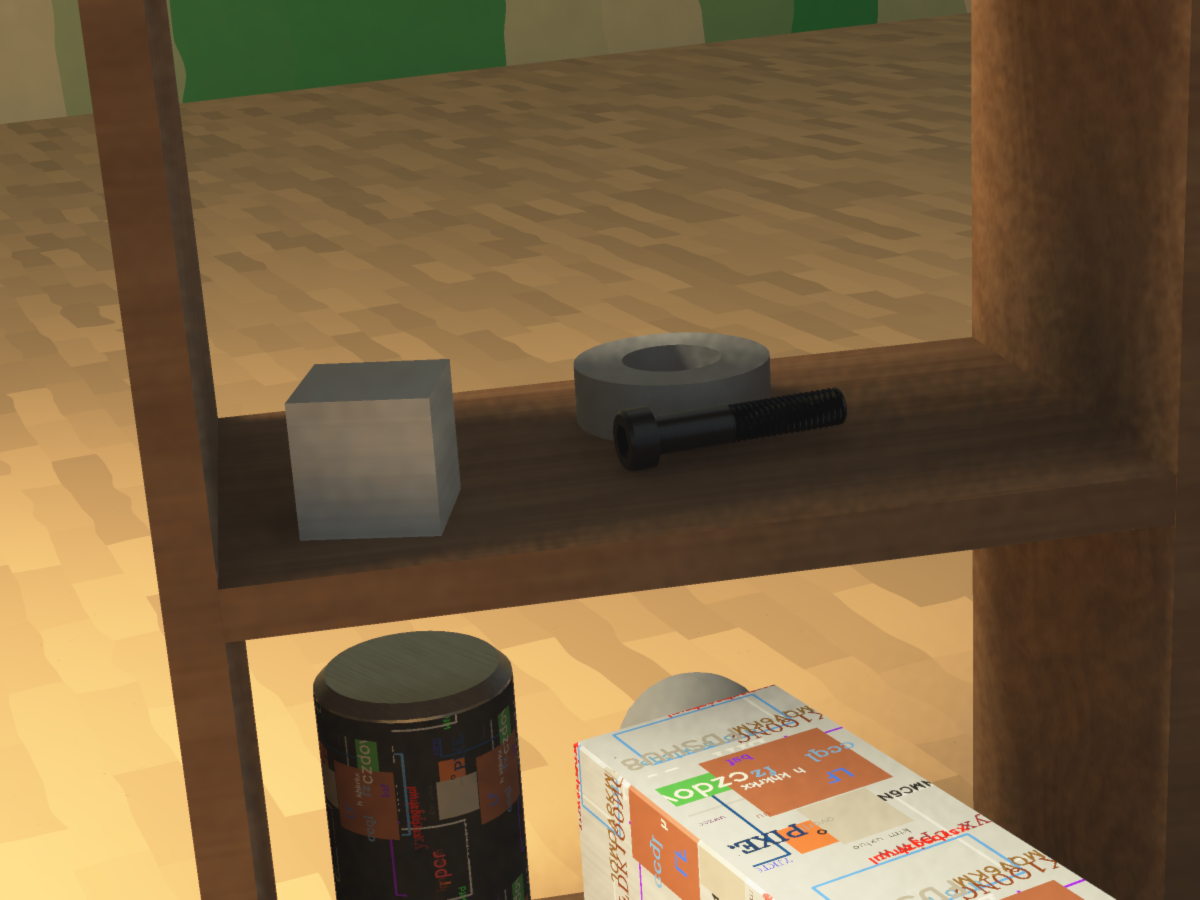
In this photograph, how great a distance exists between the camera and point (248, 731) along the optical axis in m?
0.627

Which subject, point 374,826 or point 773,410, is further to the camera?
point 374,826

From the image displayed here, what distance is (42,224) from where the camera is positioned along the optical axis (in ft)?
7.226

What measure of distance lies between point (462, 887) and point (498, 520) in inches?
6.06

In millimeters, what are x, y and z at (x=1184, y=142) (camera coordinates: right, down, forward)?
(157, -82, 536)

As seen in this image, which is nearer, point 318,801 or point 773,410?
point 773,410

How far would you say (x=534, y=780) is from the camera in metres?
0.874

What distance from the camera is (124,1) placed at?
0.475 m

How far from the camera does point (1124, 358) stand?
1.932 ft

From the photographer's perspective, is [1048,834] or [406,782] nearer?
[406,782]

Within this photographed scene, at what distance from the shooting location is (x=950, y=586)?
1056 mm

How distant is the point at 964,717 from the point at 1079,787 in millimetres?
246

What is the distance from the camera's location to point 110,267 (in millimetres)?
1962

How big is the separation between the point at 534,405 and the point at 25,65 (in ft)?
8.335

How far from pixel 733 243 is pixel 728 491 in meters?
1.344

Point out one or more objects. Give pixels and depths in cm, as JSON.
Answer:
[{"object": "bolt", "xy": [721, 425], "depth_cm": 59.5}, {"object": "block", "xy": [374, 449], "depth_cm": 54.4}]

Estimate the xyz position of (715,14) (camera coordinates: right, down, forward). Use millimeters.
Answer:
(199, -750, 3446)

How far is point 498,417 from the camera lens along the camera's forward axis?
2.149 feet
